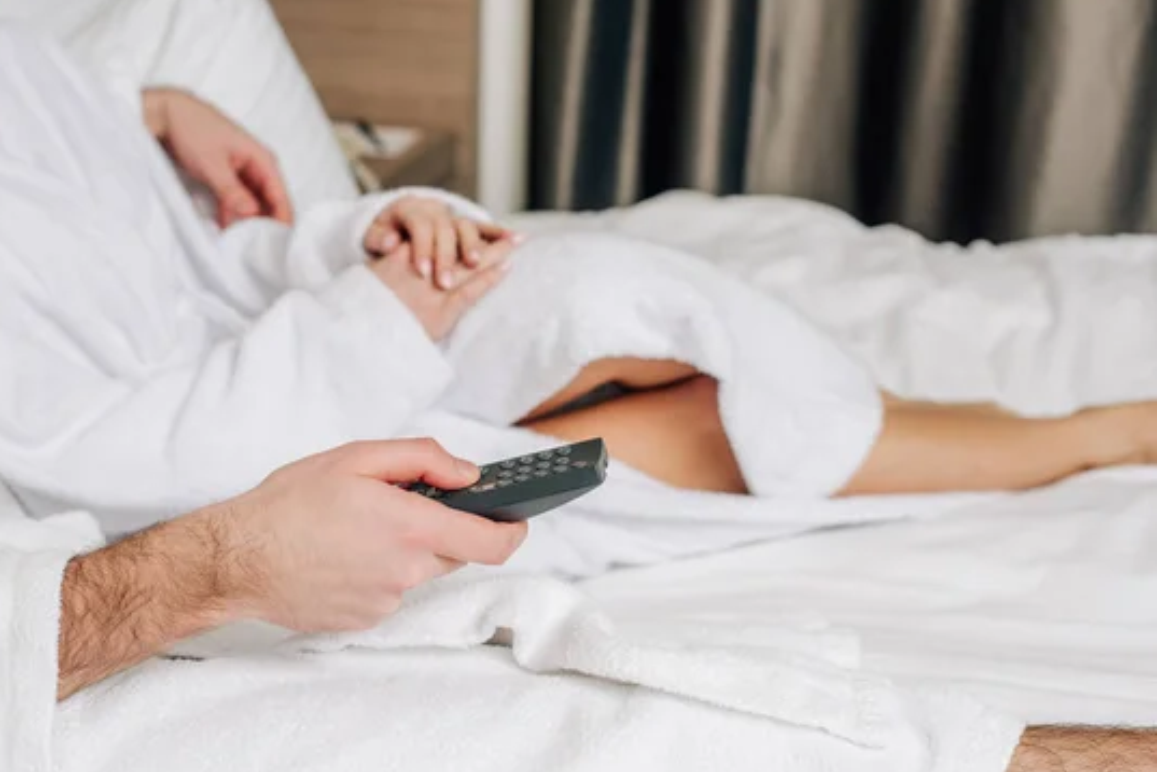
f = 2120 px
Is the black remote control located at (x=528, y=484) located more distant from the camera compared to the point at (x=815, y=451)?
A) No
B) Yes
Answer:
A
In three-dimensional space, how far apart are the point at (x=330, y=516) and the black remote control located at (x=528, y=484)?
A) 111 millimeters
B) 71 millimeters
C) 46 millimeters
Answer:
A
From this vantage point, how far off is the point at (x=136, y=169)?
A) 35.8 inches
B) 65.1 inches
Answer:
B
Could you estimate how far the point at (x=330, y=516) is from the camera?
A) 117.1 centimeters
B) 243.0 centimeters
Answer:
A
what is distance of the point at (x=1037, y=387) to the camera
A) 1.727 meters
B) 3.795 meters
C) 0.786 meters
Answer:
A
